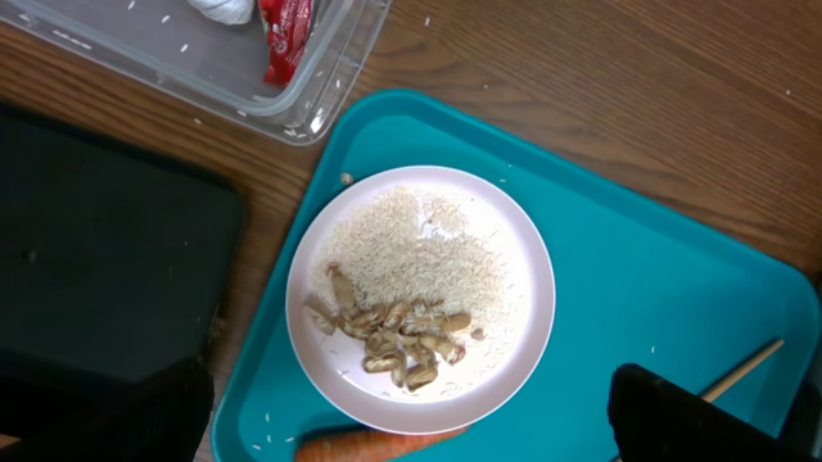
Input: For my lab report, what is the width of the white plate @ (438, 411) (centimetres)? Roughly is fine.
Output: 19
Input: what's the real distance the red wrapper @ (284, 45) to the white plate @ (438, 411)
Give it in centimetres. Roughly is fine.
Output: 26
Input: From where the camera stands, is the white plate @ (438, 411) or the red wrapper @ (284, 45) closer?
Output: red wrapper
